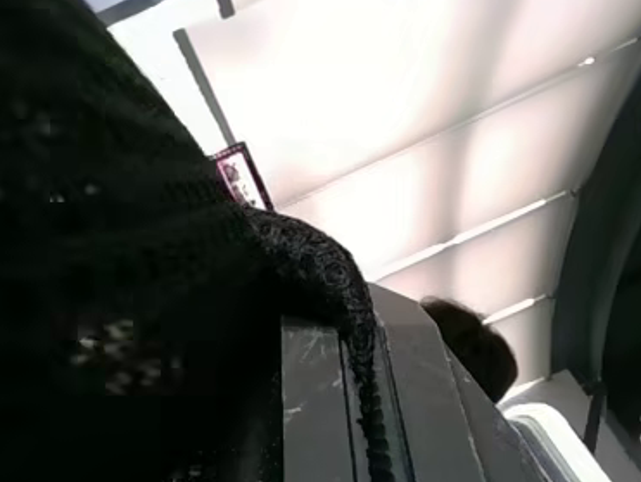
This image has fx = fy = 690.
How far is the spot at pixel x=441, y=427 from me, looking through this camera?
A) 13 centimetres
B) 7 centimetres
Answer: B
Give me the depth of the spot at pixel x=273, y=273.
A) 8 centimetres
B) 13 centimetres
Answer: A
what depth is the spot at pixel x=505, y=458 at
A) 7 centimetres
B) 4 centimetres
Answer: A
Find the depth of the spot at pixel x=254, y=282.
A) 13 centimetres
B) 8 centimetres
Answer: B
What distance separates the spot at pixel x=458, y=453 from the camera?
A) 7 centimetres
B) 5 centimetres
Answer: A
